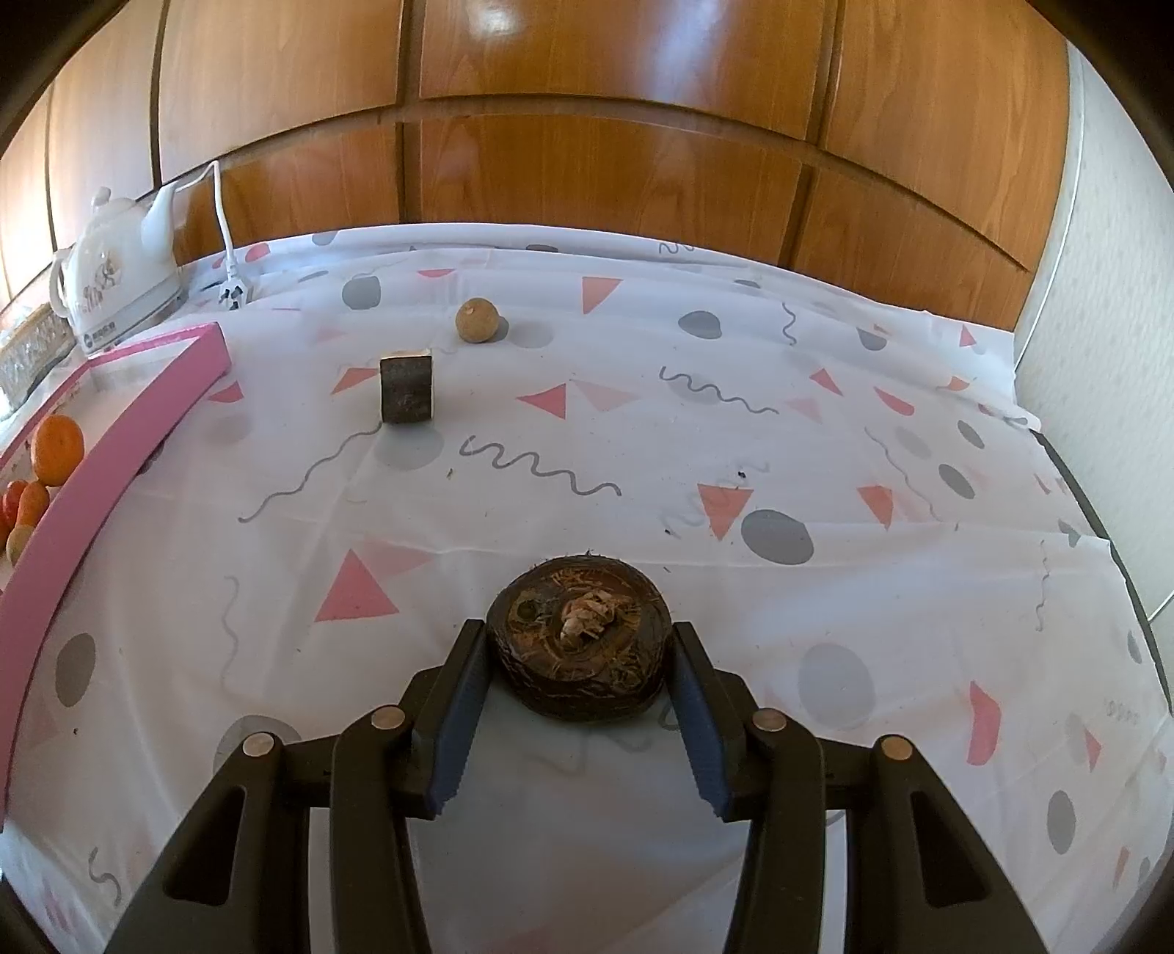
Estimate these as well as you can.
Question: Rejecting the object shown lower in the frame, which of the small tan ball-shaped fruit at (478, 319) or the round dark brown fruit at (580, 630) would be chosen?
Answer: The small tan ball-shaped fruit

Question: A laser rangefinder at the camera fires one pulse that strikes both the round dark brown fruit at (580, 630) and the small tan ball-shaped fruit at (478, 319). Does the reflection off the round dark brown fruit at (580, 630) come back later?
Answer: No

